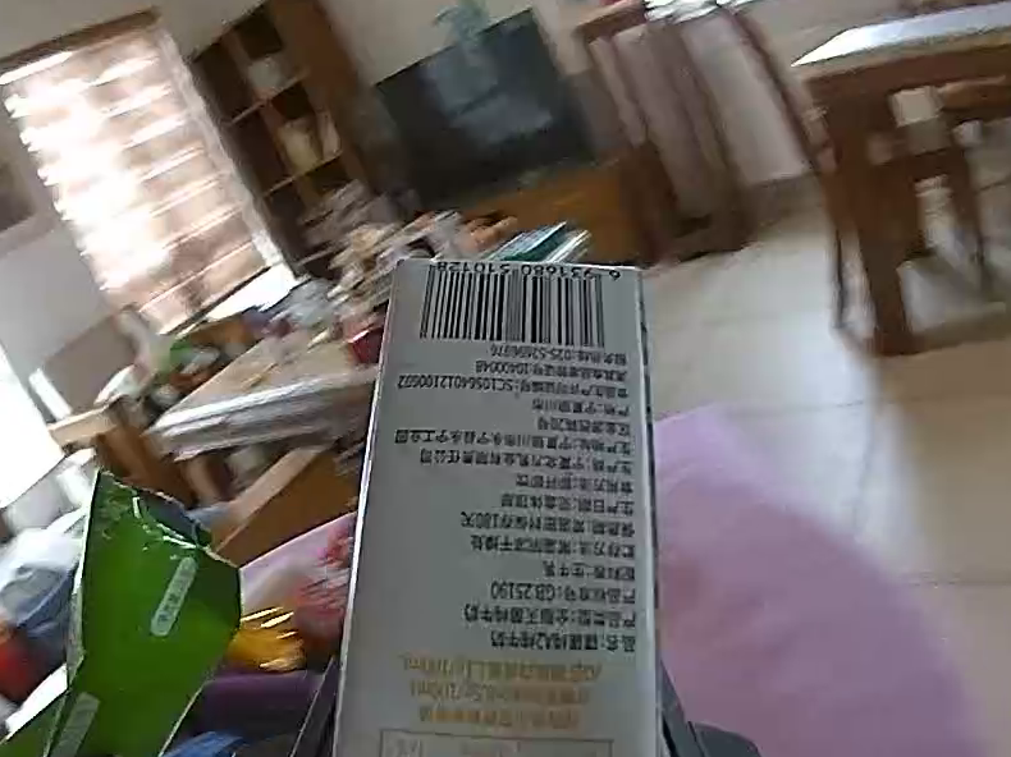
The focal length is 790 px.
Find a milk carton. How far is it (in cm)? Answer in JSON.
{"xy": [501, 651], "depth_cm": 9.5}
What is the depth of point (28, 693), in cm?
104.9
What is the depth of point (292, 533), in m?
1.271
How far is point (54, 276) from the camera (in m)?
3.471
